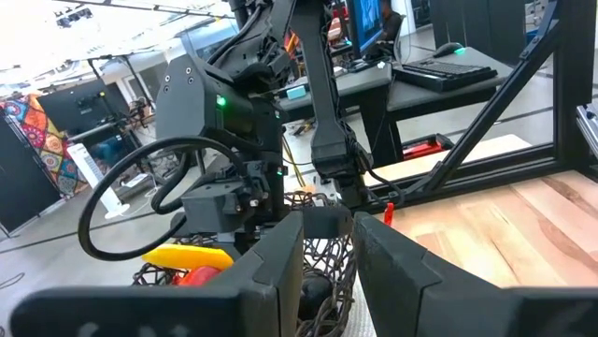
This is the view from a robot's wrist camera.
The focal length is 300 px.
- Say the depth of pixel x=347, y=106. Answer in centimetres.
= 91.9
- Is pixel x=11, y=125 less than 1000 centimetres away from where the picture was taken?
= Yes
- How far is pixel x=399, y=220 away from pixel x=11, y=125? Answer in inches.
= 212.9
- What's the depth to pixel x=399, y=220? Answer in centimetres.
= 51.3
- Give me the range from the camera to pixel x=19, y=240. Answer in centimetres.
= 380.6
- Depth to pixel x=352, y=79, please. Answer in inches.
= 38.7
